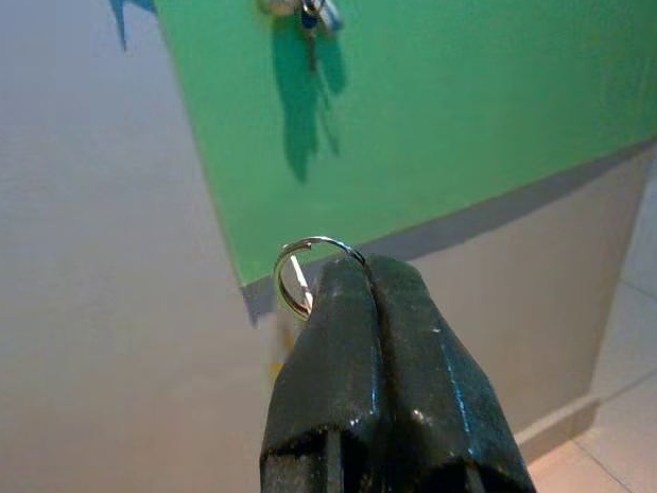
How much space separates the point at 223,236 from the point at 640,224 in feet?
2.234

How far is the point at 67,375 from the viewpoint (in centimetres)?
39.5

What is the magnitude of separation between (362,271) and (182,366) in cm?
40.2

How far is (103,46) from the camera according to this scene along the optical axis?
29.0 centimetres

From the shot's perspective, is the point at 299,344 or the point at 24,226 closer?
the point at 299,344

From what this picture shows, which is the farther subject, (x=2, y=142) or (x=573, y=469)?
(x=573, y=469)

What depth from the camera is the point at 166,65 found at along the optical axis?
309 millimetres

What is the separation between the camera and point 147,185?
344mm

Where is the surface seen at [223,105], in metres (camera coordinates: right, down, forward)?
(-0.081, -0.108, 0.332)

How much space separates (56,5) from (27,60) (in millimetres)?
40

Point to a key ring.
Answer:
(298,274)

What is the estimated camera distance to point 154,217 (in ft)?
1.174

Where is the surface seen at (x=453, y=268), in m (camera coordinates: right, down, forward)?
(0.154, 0.027, 0.532)

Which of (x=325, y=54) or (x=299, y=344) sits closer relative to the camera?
(x=299, y=344)

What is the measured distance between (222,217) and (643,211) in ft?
2.219

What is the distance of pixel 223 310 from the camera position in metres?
0.428

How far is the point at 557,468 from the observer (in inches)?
33.15

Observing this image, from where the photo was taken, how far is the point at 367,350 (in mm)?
63
